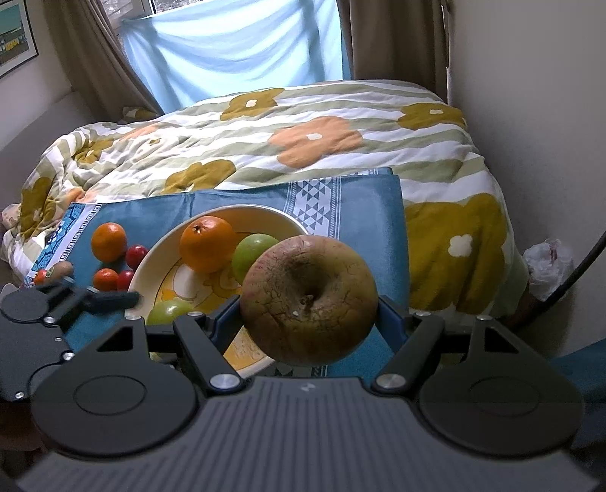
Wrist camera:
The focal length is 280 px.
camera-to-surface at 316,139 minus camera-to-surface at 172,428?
About 77.6 cm further away.
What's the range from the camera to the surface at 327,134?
It's about 82.1 cm away.
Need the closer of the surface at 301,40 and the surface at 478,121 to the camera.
The surface at 478,121 is closer to the camera.
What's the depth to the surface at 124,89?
135.8 cm, roughly.
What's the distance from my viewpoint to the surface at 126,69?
125.9 cm.
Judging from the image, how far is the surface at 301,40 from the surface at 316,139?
My estimate is 87.1 cm.
